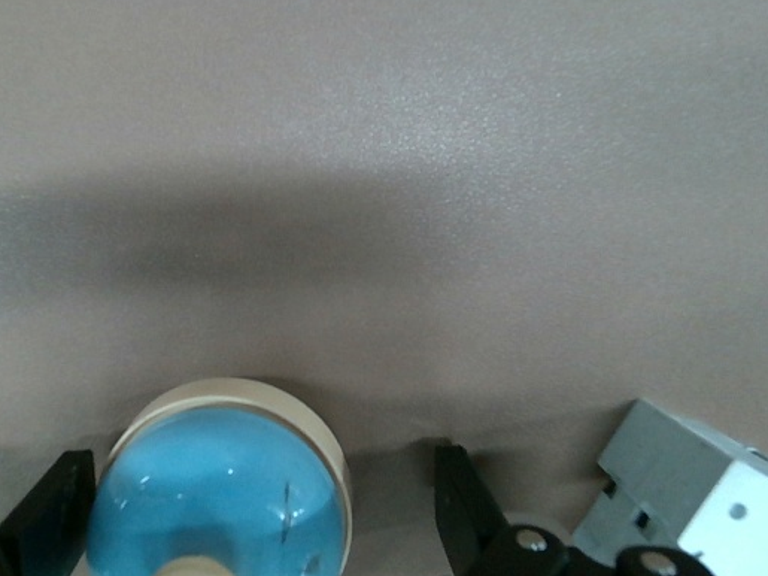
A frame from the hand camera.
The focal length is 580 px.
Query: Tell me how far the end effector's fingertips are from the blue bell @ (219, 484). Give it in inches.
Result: 2.0 inches.
